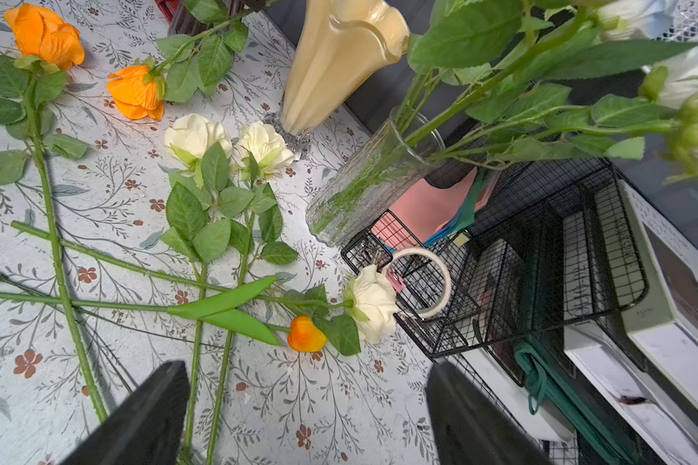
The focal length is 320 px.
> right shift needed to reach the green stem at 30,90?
No
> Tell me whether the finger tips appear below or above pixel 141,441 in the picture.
In the picture, the finger tips are above pixel 141,441.
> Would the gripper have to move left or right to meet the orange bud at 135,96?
Pretty sure it's left.
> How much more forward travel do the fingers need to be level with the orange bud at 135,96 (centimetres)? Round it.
It's 33 cm.
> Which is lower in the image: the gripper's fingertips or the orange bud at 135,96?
The gripper's fingertips are lower in the image.
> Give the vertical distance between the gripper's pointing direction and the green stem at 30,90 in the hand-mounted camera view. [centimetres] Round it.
A correction of 3 cm up.
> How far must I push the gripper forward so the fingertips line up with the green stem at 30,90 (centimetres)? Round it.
29 cm from the fingertips.
